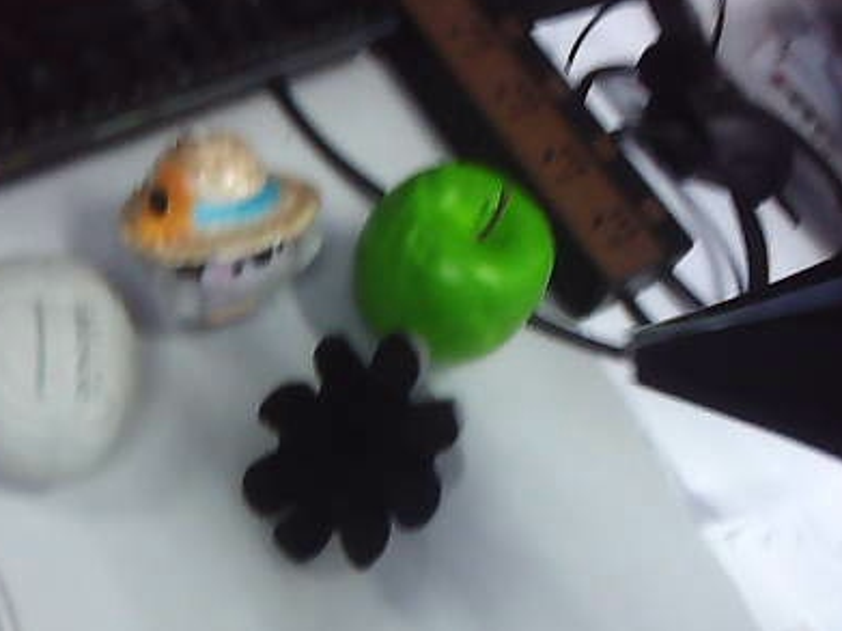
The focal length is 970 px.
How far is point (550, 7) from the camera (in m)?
0.607
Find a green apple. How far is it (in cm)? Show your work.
Position in the image: (457, 246)
Endpoints: (369, 222), (540, 298)
Span in pixels = sqrt((540 - 369)**2 + (298 - 222)**2) = 187 px
Actual span ~ 7.5 cm
Distance from the camera = focal length * actual span / span in pixels = 970 * 7.5 / 187 = 38.9 cm
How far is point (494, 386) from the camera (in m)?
0.444
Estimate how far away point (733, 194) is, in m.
0.587
